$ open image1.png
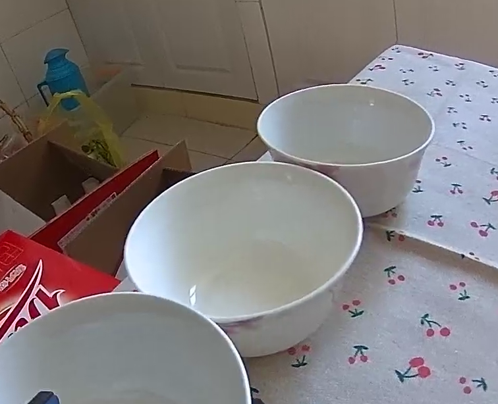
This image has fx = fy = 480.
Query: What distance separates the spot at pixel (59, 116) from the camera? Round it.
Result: About 49 inches.
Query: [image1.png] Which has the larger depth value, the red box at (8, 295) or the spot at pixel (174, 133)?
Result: The spot at pixel (174, 133).
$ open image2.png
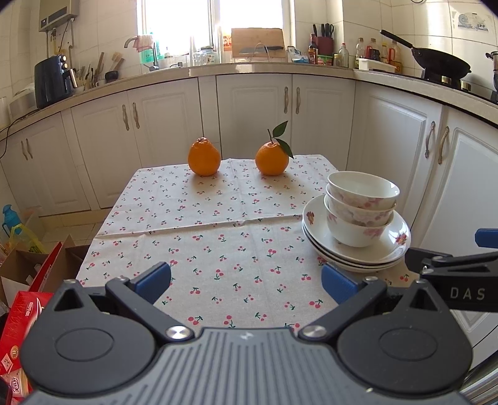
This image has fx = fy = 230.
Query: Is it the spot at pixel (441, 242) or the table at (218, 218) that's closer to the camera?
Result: The table at (218, 218).
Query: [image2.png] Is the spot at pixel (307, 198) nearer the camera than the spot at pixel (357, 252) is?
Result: No.
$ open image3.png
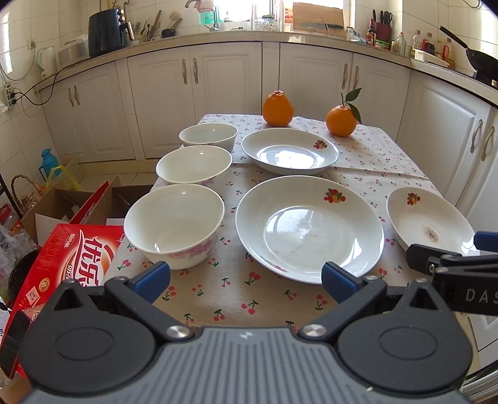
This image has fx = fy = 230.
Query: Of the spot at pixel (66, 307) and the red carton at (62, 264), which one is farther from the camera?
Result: The red carton at (62, 264).
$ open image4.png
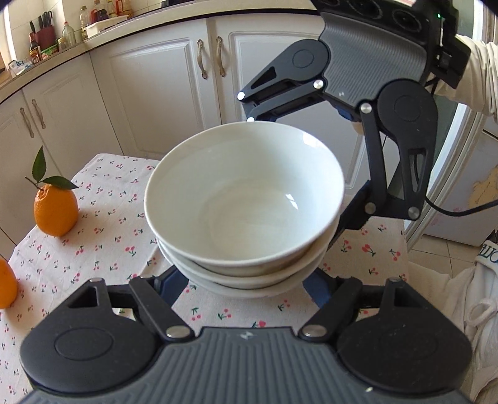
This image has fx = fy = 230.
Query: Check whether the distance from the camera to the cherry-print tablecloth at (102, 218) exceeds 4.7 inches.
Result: Yes.
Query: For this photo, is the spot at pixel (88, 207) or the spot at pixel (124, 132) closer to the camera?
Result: The spot at pixel (88, 207).
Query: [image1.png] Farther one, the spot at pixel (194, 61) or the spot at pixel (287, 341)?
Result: The spot at pixel (194, 61).
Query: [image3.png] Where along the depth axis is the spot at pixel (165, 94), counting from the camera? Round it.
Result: About 45 inches.
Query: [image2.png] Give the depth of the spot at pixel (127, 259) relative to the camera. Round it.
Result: About 13 inches.
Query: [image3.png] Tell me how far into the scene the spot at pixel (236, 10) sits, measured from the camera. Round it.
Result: About 47 inches.
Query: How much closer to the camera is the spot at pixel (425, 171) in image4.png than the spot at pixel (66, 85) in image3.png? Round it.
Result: 37 inches.
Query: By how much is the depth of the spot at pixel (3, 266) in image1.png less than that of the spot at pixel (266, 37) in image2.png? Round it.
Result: 27 inches.
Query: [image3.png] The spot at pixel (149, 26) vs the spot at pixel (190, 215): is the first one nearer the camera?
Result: No.
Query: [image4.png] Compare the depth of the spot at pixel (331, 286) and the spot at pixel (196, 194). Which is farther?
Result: The spot at pixel (196, 194).
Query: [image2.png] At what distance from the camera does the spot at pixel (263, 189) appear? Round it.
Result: About 20 inches.
